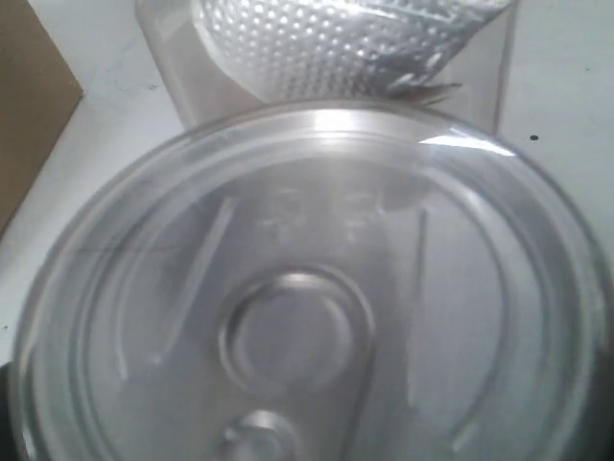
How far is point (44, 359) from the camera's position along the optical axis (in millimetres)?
91

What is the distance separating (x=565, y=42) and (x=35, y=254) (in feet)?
1.140

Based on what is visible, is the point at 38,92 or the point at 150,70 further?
the point at 150,70

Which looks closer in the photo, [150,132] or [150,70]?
[150,132]

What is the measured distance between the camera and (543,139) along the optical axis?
0.253m

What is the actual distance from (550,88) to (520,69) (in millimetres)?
27

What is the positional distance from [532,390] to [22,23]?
0.340 metres

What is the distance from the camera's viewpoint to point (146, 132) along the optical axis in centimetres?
31.4

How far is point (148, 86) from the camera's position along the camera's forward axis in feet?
1.167

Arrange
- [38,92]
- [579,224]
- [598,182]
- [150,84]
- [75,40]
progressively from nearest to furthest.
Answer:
1. [579,224]
2. [598,182]
3. [38,92]
4. [150,84]
5. [75,40]

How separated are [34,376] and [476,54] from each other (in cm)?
31.9

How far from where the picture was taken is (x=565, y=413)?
90mm

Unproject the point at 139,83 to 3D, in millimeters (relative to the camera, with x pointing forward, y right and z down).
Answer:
(362, -127, -96)

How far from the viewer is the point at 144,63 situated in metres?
0.384

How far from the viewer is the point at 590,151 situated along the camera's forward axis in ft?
0.793

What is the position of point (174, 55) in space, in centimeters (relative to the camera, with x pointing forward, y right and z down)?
(38.1, -10.6, -12.3)

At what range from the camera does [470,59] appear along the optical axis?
0.320m

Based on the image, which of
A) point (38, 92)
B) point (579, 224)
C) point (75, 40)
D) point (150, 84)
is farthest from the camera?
point (75, 40)

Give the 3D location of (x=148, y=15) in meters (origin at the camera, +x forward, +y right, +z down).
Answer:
(0.451, -0.149, -0.182)

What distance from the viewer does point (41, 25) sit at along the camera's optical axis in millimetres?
320

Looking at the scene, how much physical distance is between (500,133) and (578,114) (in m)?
0.043

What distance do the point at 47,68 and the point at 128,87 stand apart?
0.183ft

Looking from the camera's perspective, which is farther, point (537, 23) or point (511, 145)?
point (537, 23)
